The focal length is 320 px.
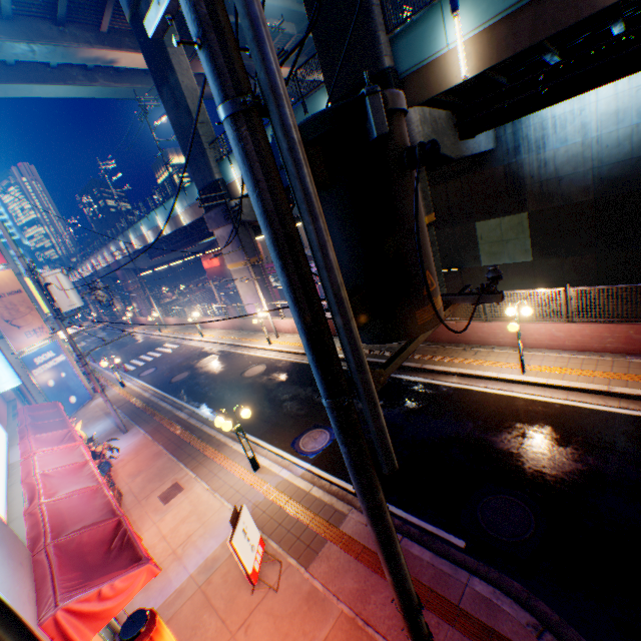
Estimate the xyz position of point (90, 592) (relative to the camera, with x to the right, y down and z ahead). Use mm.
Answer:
(-2495, 2951, 3479)

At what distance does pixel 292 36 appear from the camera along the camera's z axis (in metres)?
34.6

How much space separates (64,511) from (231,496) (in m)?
4.94

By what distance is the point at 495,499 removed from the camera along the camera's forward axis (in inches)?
278

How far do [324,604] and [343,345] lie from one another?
6441 millimetres

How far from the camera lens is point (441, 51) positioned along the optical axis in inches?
447

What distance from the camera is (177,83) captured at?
20531 mm

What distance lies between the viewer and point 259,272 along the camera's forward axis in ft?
80.9

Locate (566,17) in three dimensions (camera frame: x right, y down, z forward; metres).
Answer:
(7.01, -8.63, 9.13)

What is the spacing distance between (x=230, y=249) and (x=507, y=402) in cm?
2102

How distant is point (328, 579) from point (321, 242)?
23.6 feet

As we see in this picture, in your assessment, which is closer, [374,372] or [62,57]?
[374,372]

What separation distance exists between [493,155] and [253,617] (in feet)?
76.2

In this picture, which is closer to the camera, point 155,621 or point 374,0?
point 155,621

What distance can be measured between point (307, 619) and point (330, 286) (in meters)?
6.88

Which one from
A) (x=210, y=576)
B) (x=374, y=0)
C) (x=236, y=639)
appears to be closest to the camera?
(x=236, y=639)

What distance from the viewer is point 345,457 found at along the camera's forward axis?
7.71 feet

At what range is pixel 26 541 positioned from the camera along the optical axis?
443cm

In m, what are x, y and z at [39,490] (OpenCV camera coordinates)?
(-4.85, 2.93, 5.53)

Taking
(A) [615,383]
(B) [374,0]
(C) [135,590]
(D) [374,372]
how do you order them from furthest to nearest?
(B) [374,0], (A) [615,383], (C) [135,590], (D) [374,372]

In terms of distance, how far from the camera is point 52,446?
7637 millimetres

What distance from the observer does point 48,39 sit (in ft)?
74.0

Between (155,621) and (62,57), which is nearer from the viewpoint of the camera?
(155,621)
